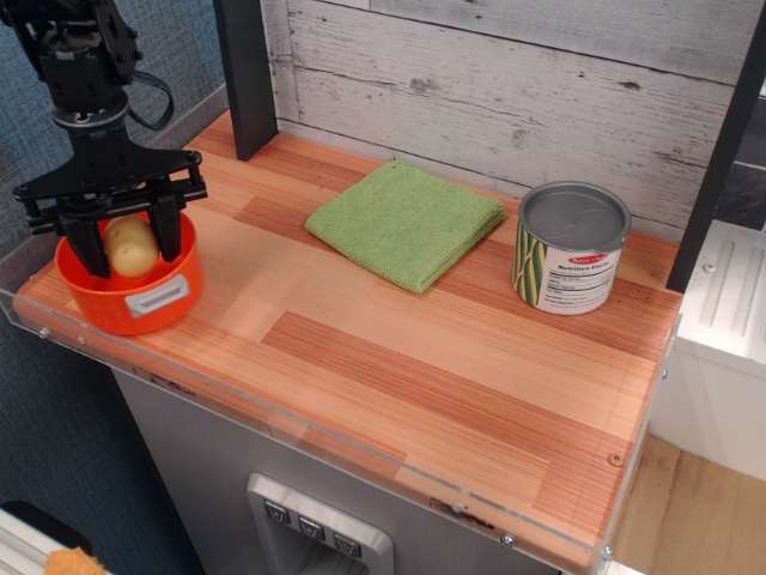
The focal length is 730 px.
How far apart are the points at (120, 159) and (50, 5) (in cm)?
10.4
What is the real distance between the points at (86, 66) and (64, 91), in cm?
2.1
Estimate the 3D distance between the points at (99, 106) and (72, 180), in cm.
5.8
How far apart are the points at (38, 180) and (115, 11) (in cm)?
11.1
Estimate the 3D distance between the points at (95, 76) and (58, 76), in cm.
1.8
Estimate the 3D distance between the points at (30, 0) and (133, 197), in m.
0.143
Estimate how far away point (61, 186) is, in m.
0.405
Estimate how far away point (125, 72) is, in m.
0.371
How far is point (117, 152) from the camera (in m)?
0.395
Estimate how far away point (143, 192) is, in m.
0.432
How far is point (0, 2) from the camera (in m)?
0.307
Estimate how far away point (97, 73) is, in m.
0.359
